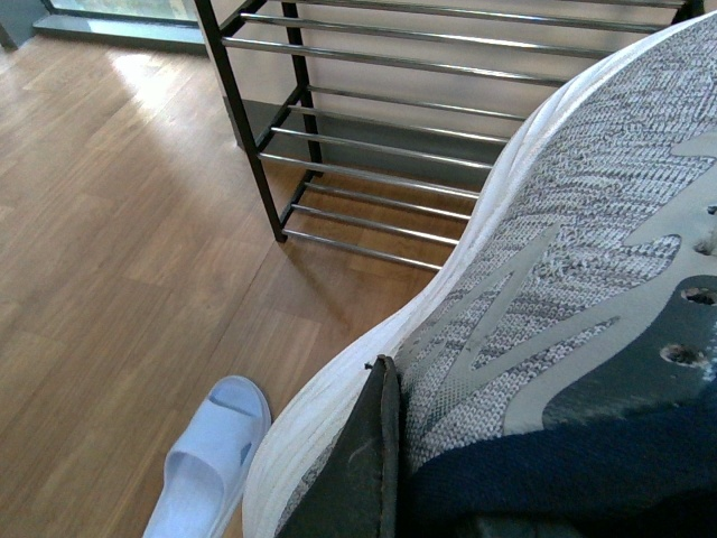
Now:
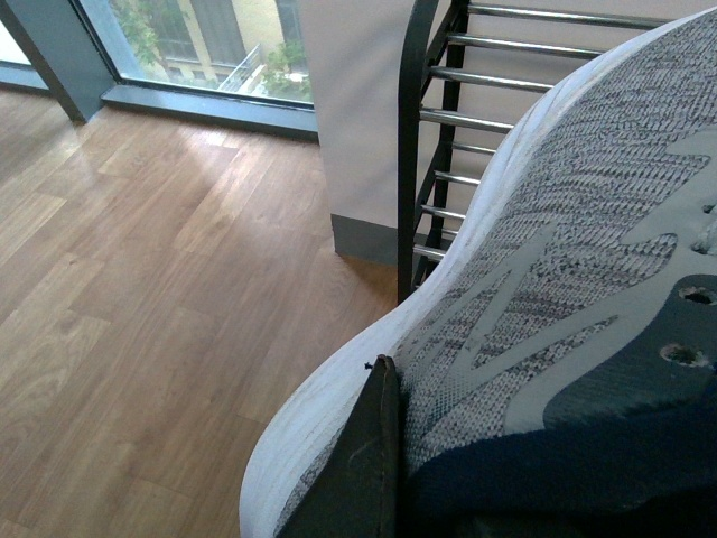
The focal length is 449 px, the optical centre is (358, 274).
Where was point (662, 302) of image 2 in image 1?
on the gripper
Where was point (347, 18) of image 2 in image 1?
out of view
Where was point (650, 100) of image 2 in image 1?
moved
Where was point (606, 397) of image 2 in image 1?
on the gripper
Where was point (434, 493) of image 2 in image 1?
on the gripper
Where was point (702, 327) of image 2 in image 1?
on the gripper
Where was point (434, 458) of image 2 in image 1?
on the gripper
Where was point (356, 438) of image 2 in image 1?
on the gripper
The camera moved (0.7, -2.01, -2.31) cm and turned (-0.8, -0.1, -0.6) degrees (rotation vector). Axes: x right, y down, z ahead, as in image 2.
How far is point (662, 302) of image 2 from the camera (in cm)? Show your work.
Same point in image 1: it moves with the camera, so can't triangulate
Estimated depth ≈ 6.9 cm
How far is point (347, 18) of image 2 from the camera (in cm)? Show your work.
Same point in image 1: out of view, so can't triangulate
Estimated depth ≈ 48.3 cm
